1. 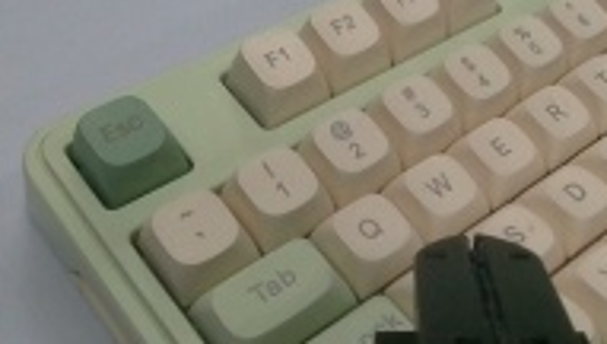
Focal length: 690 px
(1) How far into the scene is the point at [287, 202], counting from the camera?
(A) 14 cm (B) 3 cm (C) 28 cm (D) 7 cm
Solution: A
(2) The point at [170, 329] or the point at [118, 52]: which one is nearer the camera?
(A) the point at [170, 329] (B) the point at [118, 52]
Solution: A
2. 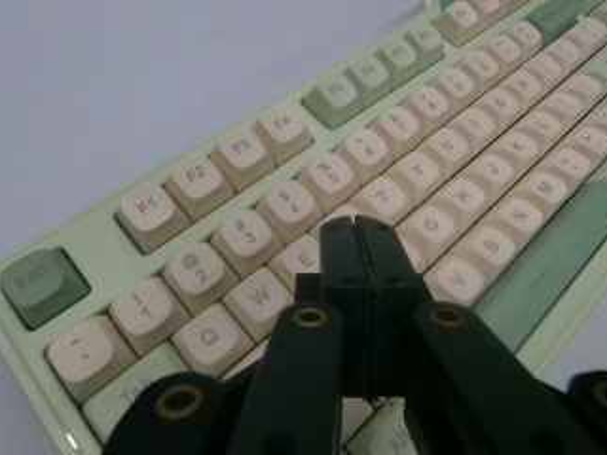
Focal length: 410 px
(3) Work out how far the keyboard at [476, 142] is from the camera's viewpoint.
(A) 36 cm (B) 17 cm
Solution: B
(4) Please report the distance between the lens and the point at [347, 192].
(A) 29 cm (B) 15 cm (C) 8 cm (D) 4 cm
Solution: B
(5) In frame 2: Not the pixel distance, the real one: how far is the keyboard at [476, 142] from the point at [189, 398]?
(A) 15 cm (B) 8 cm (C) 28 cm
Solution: A
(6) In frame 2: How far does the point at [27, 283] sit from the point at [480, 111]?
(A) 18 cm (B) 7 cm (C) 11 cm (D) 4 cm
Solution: A
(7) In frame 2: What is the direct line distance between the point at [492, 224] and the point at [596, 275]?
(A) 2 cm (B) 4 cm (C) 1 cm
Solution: B
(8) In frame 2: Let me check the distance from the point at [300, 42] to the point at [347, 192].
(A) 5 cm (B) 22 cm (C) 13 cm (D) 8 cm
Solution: C
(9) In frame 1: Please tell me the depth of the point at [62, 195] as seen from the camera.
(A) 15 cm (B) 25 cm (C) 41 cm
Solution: A
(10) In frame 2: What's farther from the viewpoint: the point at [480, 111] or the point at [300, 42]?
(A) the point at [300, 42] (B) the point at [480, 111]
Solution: A
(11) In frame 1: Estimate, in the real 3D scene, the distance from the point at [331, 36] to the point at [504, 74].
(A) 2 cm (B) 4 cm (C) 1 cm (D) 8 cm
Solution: B
